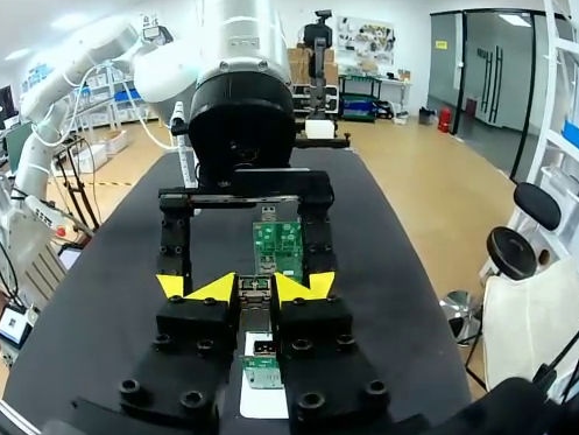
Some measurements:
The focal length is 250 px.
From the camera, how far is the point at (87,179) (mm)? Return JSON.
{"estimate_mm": 2149}

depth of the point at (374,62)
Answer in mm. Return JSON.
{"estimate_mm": 3560}

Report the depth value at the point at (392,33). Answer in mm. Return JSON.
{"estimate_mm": 3225}

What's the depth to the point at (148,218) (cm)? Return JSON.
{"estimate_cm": 49.7}

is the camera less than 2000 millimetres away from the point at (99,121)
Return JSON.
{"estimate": false}

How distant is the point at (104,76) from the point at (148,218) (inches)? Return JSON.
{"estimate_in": 196.7}

